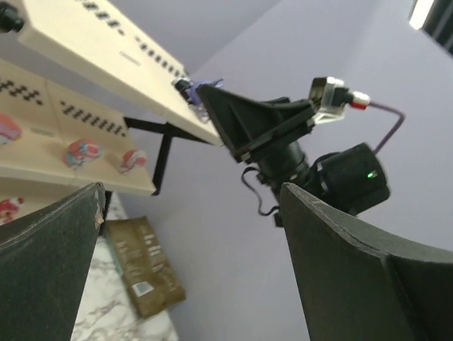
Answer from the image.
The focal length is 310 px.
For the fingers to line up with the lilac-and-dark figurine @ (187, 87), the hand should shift 0.5 inches left.
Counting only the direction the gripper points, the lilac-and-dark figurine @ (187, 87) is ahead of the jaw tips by 7.6 inches.
